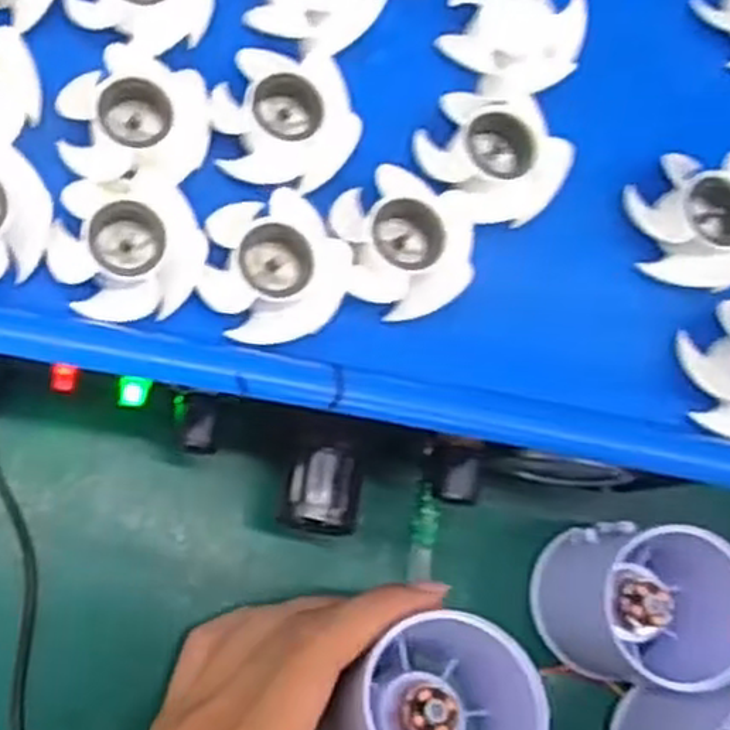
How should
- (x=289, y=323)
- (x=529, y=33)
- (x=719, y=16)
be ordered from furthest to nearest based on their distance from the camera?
(x=719, y=16) → (x=529, y=33) → (x=289, y=323)

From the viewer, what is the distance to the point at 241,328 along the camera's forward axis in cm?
28.0

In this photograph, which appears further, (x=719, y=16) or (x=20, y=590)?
(x=719, y=16)

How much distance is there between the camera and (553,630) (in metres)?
0.353

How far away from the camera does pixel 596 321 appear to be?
31.9cm

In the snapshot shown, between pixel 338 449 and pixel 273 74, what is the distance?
0.120 metres

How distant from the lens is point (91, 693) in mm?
306

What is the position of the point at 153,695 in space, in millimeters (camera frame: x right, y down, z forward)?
(-73, 112, 312)

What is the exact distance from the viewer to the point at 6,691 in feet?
0.980

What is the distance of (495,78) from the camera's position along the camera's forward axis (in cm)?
31.3

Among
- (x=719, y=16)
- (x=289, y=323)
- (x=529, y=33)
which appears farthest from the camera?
(x=719, y=16)

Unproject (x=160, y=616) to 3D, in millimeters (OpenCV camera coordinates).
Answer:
(-72, 88, 320)

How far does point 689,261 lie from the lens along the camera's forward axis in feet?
1.033

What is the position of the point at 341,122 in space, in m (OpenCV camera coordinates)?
(-0.009, -0.074, 0.290)

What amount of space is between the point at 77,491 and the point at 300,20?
0.571 feet

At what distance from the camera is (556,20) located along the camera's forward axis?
0.320 meters

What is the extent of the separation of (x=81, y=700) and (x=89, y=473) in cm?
7.7

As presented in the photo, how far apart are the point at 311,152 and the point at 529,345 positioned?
3.69 inches

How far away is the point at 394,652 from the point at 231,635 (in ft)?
0.175

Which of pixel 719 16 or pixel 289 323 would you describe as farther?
pixel 719 16

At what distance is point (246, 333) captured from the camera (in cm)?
28.0

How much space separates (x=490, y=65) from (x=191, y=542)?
188 mm
